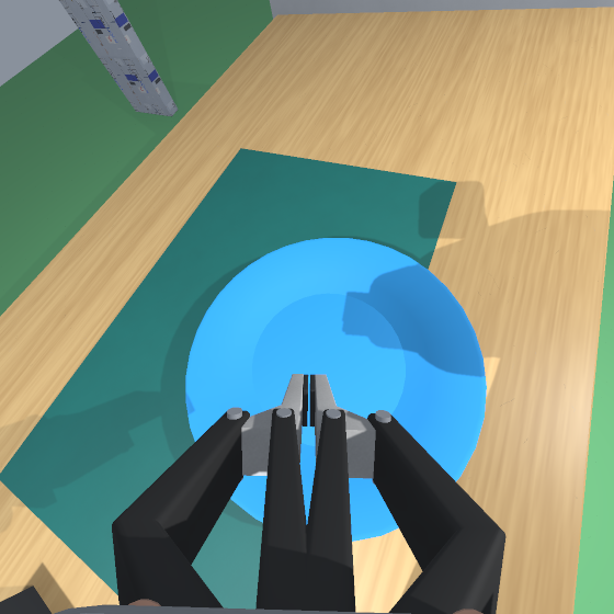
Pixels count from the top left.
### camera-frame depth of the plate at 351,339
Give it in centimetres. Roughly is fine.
22 cm

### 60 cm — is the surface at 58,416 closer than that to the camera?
Yes

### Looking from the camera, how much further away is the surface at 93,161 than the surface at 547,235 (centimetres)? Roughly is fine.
164 cm

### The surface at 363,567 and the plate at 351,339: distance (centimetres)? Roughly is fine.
14 cm

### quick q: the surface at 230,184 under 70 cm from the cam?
Yes

